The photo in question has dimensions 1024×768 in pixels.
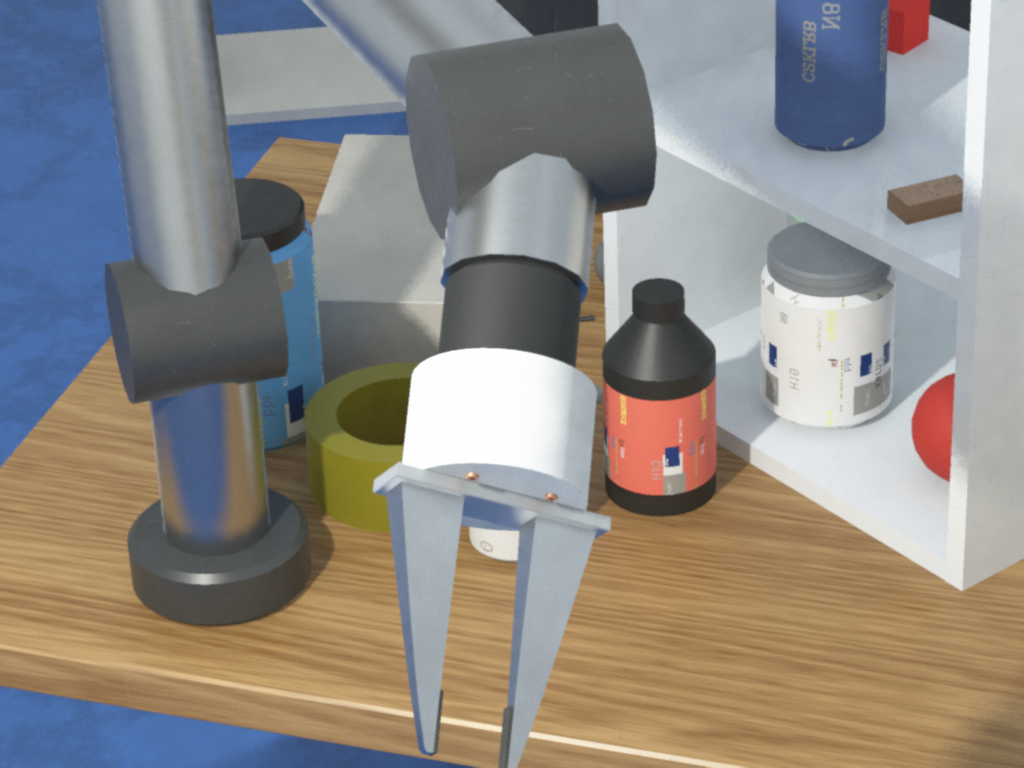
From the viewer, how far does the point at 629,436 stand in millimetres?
1750

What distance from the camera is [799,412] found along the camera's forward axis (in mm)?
1815

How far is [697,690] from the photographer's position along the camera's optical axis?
162.7 centimetres

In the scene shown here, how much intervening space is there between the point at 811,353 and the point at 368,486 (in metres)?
0.272

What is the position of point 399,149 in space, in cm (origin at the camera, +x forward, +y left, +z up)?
(205.3, 7.6, 15.8)

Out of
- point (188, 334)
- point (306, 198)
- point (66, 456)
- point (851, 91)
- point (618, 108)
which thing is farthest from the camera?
point (306, 198)

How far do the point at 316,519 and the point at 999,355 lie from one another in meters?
0.415

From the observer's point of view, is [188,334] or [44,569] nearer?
[188,334]

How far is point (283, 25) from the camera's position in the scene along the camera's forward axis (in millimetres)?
4140

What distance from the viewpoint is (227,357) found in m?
1.620

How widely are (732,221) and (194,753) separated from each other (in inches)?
41.55

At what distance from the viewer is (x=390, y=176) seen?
6.624 ft

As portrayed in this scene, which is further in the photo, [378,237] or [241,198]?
[378,237]

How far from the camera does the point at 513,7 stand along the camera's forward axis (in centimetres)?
245.8

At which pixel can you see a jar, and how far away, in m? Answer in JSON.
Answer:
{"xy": [825, 330], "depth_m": 1.780}

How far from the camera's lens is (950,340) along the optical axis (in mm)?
1907

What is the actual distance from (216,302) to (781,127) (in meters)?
0.353

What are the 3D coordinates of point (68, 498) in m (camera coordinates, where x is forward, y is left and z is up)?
(1.811, 0.263, -0.068)
